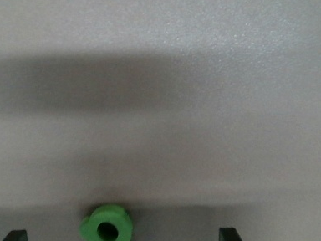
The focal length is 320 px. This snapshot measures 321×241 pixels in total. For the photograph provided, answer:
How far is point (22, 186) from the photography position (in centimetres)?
16.5

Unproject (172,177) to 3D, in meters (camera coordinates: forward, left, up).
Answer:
(0.167, -0.006, -0.029)

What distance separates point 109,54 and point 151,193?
0.241ft

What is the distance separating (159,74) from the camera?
157mm

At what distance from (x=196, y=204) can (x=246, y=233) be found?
1.27 inches

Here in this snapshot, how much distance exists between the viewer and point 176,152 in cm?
16.4

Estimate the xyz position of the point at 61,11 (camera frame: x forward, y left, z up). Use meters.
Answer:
(0.150, 0.047, 0.052)

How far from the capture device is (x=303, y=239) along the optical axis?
0.577ft

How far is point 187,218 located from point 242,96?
0.226 feet

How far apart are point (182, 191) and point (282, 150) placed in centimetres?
5.5

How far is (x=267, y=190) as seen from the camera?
0.170 m

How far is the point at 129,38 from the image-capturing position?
0.153 metres

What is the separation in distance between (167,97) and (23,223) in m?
0.101

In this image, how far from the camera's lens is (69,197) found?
16.7 centimetres

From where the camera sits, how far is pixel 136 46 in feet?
0.506

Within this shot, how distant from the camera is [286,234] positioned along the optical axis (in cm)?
17.5

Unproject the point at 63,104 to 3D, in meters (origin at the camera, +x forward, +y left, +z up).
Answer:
(0.158, 0.048, 0.008)

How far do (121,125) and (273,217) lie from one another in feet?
0.306
